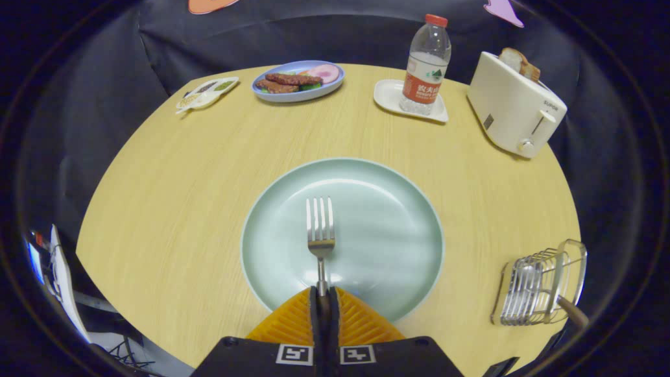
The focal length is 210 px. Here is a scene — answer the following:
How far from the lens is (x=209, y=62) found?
0.558 m

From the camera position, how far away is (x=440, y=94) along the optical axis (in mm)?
404

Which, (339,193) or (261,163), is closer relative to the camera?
(339,193)

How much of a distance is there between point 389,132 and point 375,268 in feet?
0.783

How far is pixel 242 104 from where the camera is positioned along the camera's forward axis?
39.9 cm

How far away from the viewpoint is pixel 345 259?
20.0cm

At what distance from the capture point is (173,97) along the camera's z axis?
0.507 meters

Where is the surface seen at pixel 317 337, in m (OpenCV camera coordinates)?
(-0.007, 0.079, 0.073)

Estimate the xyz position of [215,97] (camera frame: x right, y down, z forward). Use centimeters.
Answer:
(-28.9, -26.4, 40.4)

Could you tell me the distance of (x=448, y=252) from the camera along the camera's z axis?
0.659 feet

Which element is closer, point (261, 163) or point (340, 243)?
point (340, 243)

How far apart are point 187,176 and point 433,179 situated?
37.7 centimetres

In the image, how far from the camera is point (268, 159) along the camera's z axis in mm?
292

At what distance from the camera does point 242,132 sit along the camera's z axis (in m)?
0.336

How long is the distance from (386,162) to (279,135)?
6.92 inches

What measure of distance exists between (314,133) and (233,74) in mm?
484

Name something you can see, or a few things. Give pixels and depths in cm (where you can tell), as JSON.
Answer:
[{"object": "wire cutlery holder", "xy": [545, 283]}, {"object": "small white tray", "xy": [389, 94], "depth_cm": 38.6}, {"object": "fork", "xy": [320, 237]}, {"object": "pale green plate", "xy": [399, 221], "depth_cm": 22.1}, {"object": "small sauce dish", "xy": [205, 94], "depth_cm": 41.8}, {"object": "water bottle", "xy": [427, 65]}]
